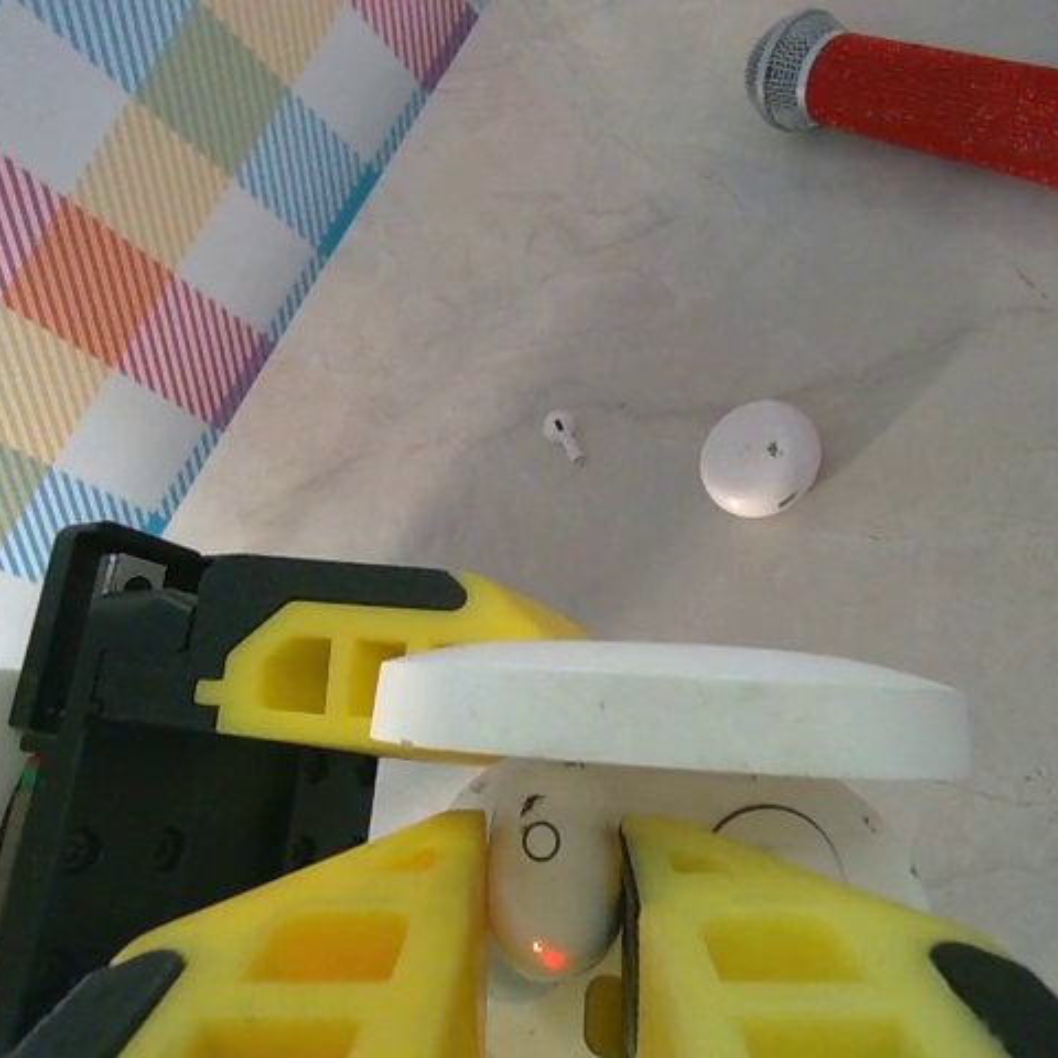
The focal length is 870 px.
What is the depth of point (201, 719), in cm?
11.9
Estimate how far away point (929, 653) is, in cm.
29.5
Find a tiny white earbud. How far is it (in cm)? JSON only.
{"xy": [558, 428], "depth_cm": 43.0}
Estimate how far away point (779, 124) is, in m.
0.42
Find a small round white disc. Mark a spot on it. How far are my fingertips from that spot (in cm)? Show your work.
Where the fingertips would meet: pixel (554, 858), depth ~ 9.3 cm
Small round white disc: pixel (759, 463), depth ~ 34.2 cm
Forward = object depth - fingertip depth = 34.2 - 9.3 = 24.9 cm
Right of the fingertips ~ 8.5 cm
Down from the fingertips ~ -6.2 cm
Straight-line distance = sqrt(forward**2 + right**2 + down**2) = sqrt(24.9**2 + 8.5**2 + (-6.2)**2) = 27.0 cm
